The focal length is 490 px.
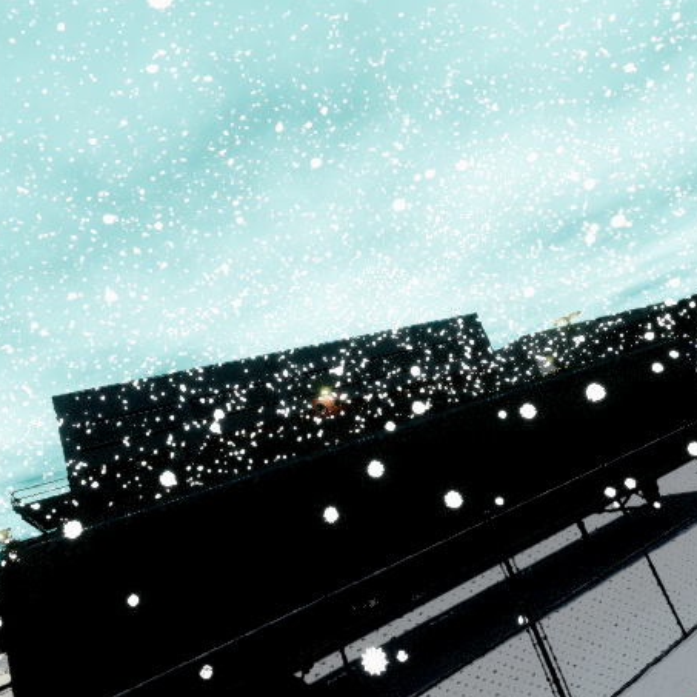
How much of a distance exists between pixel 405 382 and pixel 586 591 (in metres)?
37.2

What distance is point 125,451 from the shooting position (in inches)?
1319

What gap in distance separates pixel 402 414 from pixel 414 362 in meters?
5.82

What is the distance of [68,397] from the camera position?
33.1 m

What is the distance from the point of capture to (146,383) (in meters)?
36.0

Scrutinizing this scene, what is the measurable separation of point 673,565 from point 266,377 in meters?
33.8

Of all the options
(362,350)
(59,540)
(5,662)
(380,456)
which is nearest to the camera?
(59,540)

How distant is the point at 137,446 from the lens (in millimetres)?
33997

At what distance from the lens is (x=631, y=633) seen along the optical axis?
21.6 ft

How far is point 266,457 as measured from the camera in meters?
37.9

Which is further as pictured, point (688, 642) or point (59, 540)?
point (59, 540)

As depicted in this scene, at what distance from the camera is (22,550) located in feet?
20.1

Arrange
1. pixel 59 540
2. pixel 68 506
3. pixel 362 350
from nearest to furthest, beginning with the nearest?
pixel 59 540 < pixel 68 506 < pixel 362 350

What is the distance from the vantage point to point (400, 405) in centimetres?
4513

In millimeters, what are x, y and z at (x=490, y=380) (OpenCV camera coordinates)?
(14117, 3598, 51456)

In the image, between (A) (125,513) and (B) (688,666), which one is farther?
(A) (125,513)

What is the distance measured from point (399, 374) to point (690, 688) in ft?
137

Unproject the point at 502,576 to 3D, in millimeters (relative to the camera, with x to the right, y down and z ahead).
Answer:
(3682, 5632, 12227)

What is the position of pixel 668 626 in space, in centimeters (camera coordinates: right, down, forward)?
(399, 355, 646)

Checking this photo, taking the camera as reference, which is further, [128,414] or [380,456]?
[128,414]

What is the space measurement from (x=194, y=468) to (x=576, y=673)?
32601 mm

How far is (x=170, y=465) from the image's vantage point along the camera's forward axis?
103 feet

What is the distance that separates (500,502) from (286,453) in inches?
1282
